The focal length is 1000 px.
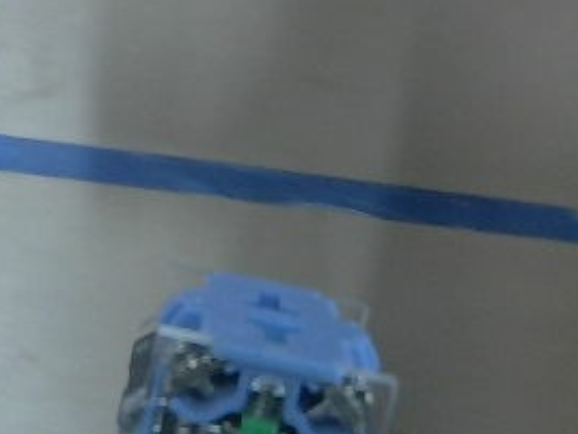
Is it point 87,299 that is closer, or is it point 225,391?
point 225,391

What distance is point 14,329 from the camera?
0.277 m

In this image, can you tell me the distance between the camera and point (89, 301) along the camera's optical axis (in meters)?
0.278

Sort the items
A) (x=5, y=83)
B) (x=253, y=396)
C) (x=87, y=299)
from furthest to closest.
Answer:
(x=87, y=299), (x=5, y=83), (x=253, y=396)

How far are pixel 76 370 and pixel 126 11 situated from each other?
0.102 m

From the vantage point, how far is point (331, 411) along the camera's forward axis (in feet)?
0.452

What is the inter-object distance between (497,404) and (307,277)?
2.69 inches

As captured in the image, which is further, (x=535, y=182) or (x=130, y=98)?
(x=535, y=182)

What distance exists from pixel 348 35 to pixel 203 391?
0.150 meters

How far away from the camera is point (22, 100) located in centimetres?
25.9

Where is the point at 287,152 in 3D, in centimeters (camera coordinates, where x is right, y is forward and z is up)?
(0.0, 27.4, 1.8)

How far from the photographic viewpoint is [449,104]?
277 millimetres

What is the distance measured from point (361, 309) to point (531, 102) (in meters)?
0.072

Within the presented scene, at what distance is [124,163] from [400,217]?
78mm

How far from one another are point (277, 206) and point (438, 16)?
67 mm

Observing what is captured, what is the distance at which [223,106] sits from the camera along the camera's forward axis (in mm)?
268

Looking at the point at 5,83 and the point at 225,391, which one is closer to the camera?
the point at 225,391

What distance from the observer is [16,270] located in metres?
0.272

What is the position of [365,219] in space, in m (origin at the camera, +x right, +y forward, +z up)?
(0.021, 0.283, 0.000)

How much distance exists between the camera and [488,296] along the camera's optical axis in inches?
11.60

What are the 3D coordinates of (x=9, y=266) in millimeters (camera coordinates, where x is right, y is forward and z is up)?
(-77, 272, -14)

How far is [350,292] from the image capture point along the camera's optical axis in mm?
288

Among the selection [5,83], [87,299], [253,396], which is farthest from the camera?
[87,299]
